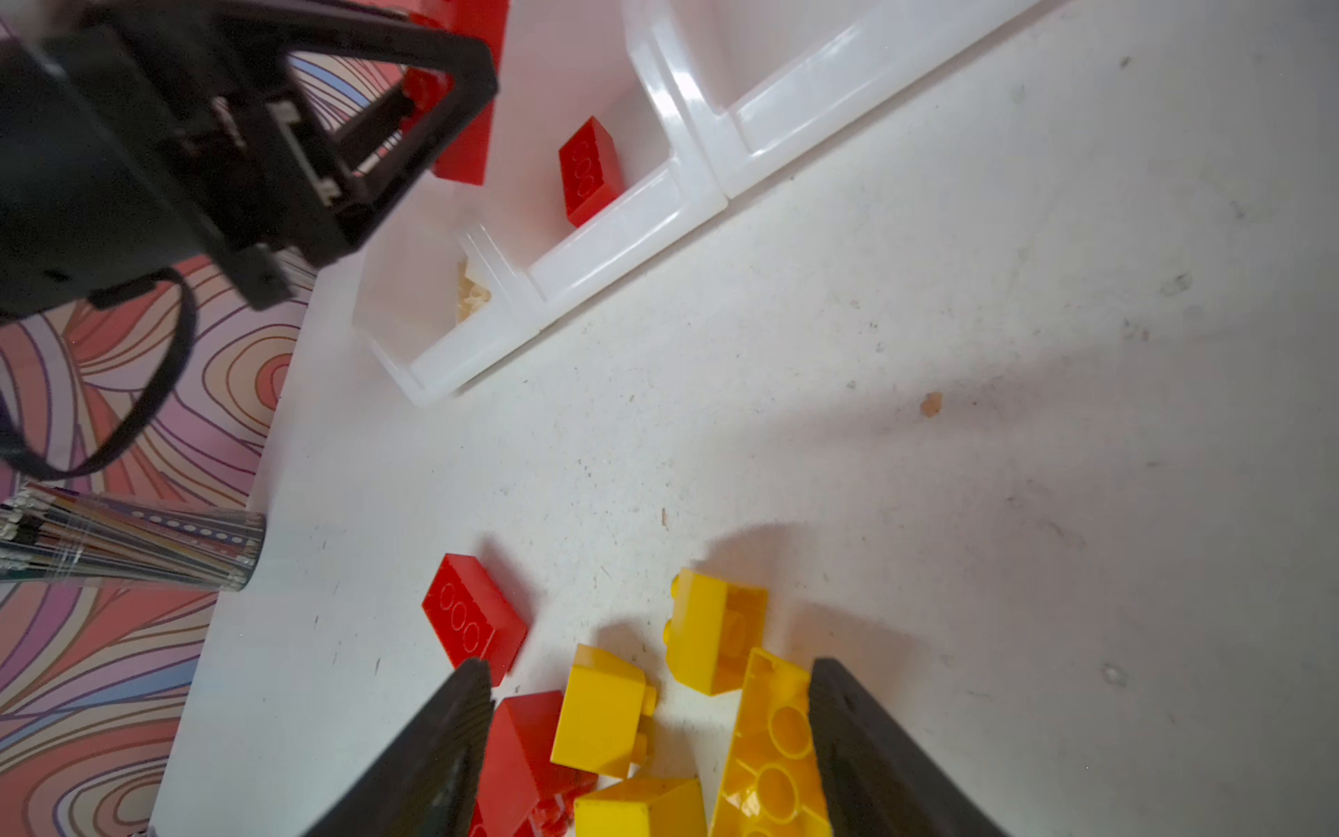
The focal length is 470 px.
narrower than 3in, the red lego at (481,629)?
yes
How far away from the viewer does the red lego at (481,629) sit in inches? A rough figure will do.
9
